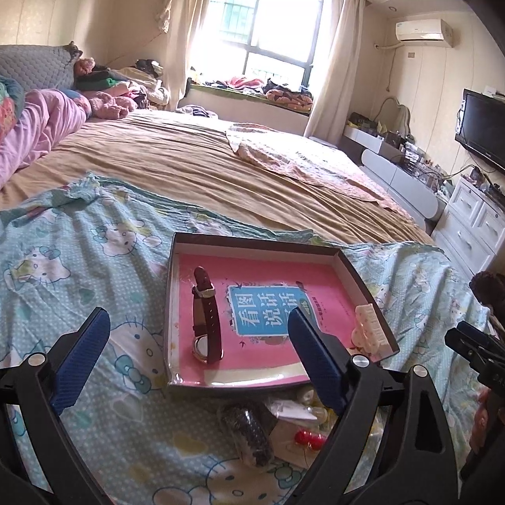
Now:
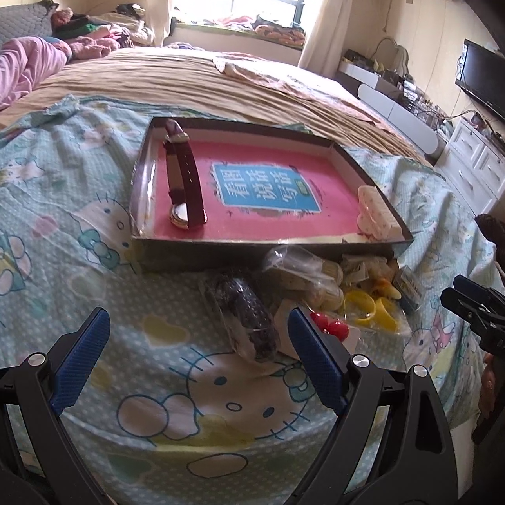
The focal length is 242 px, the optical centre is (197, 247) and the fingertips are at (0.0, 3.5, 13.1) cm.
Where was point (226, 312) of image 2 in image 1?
[236, 432]
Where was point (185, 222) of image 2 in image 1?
[205, 358]
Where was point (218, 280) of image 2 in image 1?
[232, 413]
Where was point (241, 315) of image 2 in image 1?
[248, 437]
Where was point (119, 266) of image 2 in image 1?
[151, 391]
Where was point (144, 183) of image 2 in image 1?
[170, 311]
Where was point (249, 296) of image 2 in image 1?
[254, 425]
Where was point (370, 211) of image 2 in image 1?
[364, 328]
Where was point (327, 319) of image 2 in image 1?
[311, 436]
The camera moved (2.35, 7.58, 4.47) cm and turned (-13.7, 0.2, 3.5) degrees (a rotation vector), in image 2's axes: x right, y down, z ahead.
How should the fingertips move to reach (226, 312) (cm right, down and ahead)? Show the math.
Match in image 1: (236, 432)
Lens distortion: too large to triangulate
Depth by eye ~ 14.7 cm
Right of the camera ~ 1.8 cm
Down from the camera ~ 4.1 cm
From the fingertips = (right, down, depth) - fingertips = (1.8, 4.1, 14.7) - (0.0, 3.5, 13.1) = (1.8, 0.6, 1.6) cm
Between the fingers? maybe
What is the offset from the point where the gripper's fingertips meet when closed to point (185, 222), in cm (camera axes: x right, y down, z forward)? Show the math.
Match in image 1: (205, 358)
Lens distortion: too large to triangulate
Depth by eye ~ 20.7 cm
Right of the camera = (x - centre x) * depth / focal length = (185 - 197) * 20.7 / 242 = -1.0 cm
Down from the camera = (y - centre y) * depth / focal length = (222 - 247) * 20.7 / 242 = -2.1 cm
From the fingertips = (right, down, depth) - fingertips = (-1.0, -2.1, 20.7) - (0.0, 3.5, 13.1) = (-1.0, -5.6, 7.6) cm
Between the fingers? no
